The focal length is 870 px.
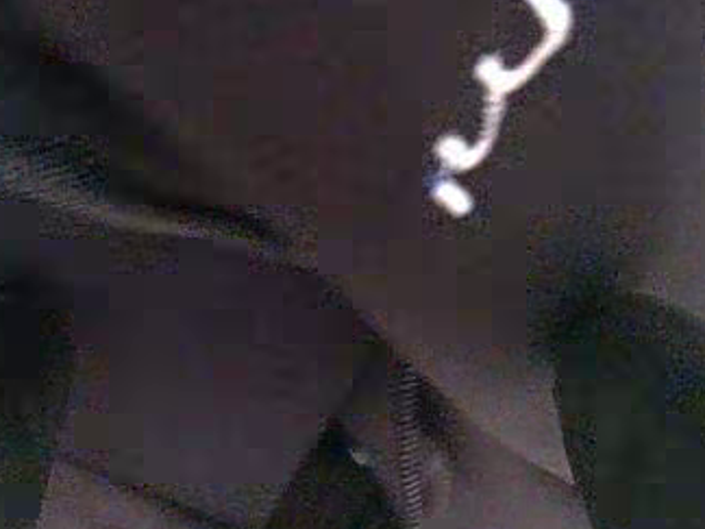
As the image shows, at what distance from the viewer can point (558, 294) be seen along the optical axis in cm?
9.9

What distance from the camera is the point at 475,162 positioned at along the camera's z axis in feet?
0.276

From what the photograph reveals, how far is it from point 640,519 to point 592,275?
0.099 ft

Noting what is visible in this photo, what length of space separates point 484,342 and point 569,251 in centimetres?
1.3

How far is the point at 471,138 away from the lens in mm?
83

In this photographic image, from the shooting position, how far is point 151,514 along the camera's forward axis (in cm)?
12.7

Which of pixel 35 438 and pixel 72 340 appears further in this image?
pixel 72 340

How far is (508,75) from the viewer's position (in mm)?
84

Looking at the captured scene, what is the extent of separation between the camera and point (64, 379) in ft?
0.281

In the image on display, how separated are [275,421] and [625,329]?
0.049 m

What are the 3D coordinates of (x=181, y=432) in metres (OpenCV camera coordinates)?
(-0.024, 0.023, 0.118)

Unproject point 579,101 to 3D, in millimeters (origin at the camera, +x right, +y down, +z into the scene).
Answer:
(21, -15, 87)

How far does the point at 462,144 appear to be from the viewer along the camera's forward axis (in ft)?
0.272

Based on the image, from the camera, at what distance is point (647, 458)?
7.9 centimetres

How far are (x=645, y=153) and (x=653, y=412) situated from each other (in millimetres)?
29

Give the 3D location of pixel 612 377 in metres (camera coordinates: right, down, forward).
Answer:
(0.026, 0.011, 0.090)

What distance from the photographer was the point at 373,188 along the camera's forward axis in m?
0.080

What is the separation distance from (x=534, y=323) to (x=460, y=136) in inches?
1.08
